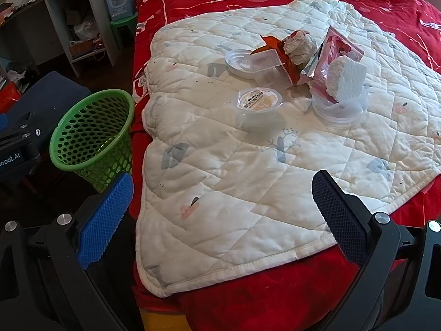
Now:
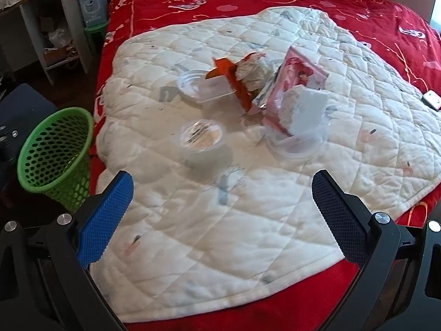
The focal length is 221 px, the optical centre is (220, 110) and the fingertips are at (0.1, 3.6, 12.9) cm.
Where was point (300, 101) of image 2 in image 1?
[345, 69]
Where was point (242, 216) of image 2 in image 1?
[302, 171]
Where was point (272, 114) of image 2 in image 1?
[319, 84]
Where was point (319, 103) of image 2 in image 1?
[360, 74]
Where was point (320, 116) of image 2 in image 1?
[361, 86]
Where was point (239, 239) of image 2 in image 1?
[301, 191]
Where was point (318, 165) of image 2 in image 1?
[361, 131]
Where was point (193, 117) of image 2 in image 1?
[243, 89]
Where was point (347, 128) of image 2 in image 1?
[383, 101]
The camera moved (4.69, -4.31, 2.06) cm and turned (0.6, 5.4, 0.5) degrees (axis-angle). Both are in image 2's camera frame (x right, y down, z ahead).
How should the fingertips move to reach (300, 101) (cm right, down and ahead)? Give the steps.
Match in image 1: (345, 69)
Lens distortion: too large to triangulate
Estimated depth: about 25.8 cm
Right of the camera: about 9.7 cm
Down from the camera: about -1.2 cm
From the fingertips = (right, down, depth) - fingertips = (9.7, -1.2, 25.8) - (0.1, 3.6, 12.9) = (9.6, -4.8, 12.9) cm
If I closed now, would that point be between the fingertips? no
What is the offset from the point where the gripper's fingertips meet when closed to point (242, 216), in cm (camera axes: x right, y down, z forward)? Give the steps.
Match in image 1: (302, 171)
Lens distortion: too large to triangulate
Estimated depth: about 21.8 cm
Right of the camera: about 2.4 cm
Down from the camera: about 11.4 cm
From the fingertips = (right, down, depth) - fingertips = (2.4, 11.4, 21.8) - (0.1, 3.6, 12.9) = (2.3, 7.8, 8.9) cm
If I closed now, would that point be between the fingertips? no
